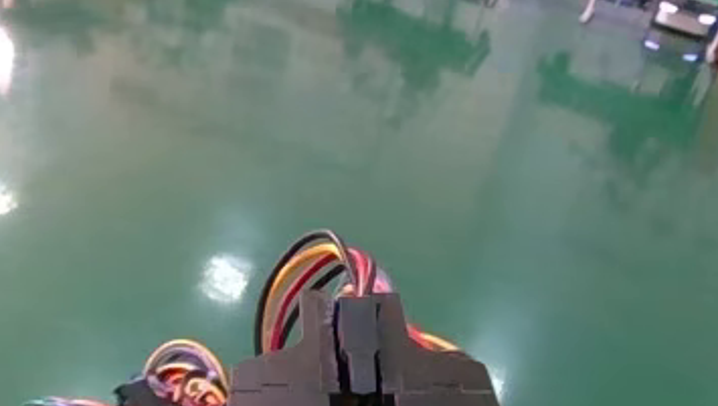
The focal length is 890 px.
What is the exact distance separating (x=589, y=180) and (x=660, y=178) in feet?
1.53

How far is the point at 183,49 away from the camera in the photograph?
4167mm

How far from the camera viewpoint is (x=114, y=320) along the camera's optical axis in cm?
211.4

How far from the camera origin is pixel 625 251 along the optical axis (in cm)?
351.9

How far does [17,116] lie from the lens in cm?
304.3

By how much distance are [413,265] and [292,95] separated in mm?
1309

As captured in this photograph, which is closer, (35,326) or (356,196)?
(35,326)

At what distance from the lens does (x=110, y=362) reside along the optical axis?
6.423 ft

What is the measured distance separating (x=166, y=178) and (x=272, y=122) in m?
0.81

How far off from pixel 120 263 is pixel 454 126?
2262 millimetres

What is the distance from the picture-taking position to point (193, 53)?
416.2 centimetres

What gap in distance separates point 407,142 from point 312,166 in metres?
0.69

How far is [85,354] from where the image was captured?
6.454 ft

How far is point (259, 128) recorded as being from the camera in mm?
3566

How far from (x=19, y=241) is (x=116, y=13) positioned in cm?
234.9

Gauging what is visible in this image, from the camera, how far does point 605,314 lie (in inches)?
119.04

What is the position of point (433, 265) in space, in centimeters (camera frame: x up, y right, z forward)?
(-21.8, 24.8, 302.6)

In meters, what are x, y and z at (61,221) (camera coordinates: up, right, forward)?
(-0.052, -0.852, 2.478)

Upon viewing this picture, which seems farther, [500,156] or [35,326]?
[500,156]

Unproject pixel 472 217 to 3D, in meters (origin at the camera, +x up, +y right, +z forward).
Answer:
(-0.061, 0.424, 3.429)
